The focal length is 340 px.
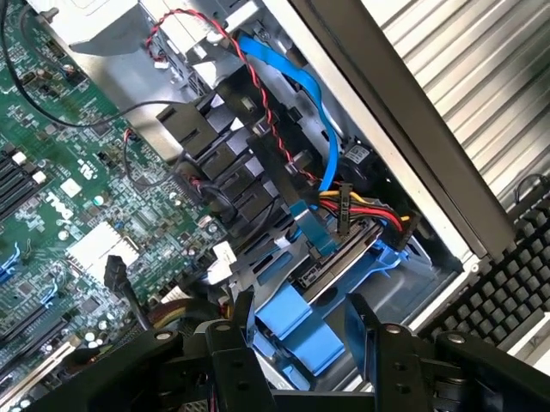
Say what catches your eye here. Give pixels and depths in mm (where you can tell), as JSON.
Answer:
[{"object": "plugged cables", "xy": [344, 206]}, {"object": "disk", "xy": [337, 264], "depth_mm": 204}]

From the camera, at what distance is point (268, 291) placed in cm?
20.3

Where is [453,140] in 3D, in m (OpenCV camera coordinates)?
(0.103, -0.040, 0.194)

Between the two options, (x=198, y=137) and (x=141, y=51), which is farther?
(x=141, y=51)

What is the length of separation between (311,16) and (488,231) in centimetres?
16.0

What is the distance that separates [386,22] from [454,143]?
23.6 centimetres

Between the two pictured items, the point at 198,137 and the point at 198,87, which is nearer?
the point at 198,137

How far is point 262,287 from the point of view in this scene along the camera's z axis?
216 millimetres

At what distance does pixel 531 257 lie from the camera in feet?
1.250

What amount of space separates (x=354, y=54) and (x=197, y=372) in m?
0.164

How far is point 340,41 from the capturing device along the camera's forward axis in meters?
0.174

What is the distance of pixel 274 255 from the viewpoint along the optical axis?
254 mm

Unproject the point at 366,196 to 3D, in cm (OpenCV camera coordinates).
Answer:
(6.0, -0.9, 22.2)

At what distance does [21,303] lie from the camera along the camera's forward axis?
29.1 cm

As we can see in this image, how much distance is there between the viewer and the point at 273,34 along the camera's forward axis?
187 mm

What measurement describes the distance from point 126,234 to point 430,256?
9.82 inches

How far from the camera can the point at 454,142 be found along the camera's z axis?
194 mm

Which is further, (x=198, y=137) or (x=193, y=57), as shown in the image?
(x=198, y=137)
